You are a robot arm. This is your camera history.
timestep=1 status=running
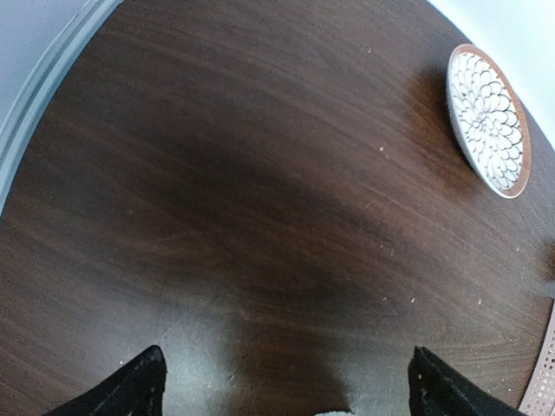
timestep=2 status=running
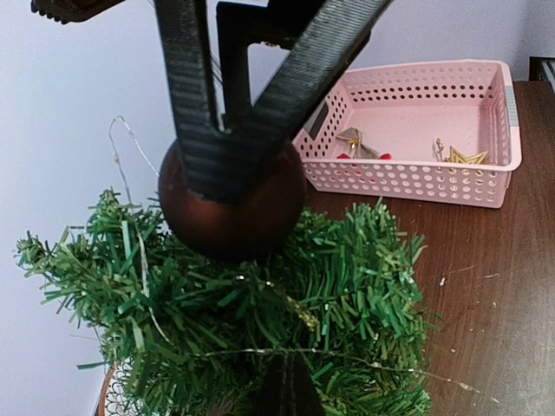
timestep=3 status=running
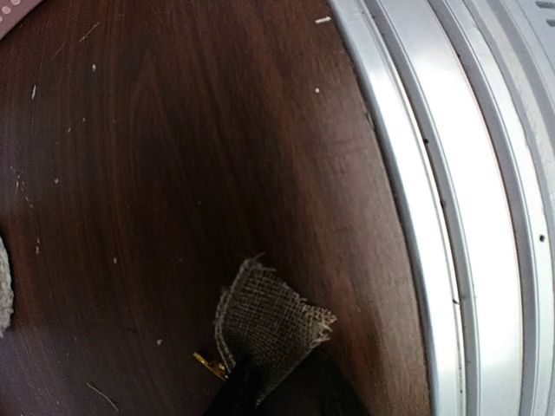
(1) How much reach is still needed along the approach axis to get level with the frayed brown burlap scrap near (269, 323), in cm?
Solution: 1.0
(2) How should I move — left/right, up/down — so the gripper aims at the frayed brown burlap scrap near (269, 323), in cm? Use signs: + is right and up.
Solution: -0.7, 1.3
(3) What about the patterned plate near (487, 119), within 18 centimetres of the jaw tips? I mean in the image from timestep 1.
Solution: nope
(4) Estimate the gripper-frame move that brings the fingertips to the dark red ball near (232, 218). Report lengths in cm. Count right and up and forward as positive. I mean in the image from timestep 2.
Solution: -1.6, 5.4, 0.8
